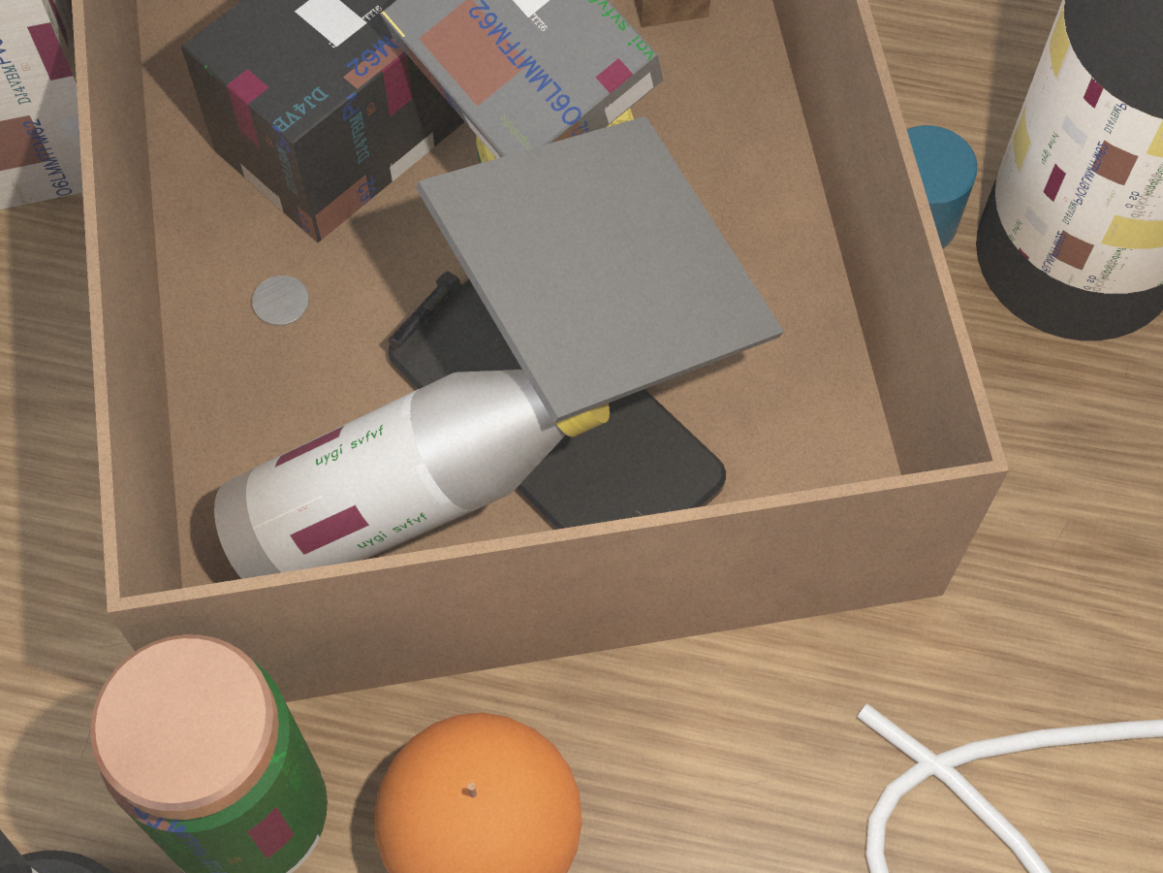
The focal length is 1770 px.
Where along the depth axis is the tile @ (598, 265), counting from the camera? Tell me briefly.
Looks like 64.5 cm.
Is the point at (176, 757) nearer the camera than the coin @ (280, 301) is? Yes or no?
yes
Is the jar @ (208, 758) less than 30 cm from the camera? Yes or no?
no
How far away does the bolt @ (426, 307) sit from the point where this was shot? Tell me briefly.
73.3 cm.
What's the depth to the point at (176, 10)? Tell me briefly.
I'd say 82.2 cm.
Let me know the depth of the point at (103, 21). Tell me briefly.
71.8 cm.
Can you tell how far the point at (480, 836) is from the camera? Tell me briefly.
Roughly 59.5 cm.
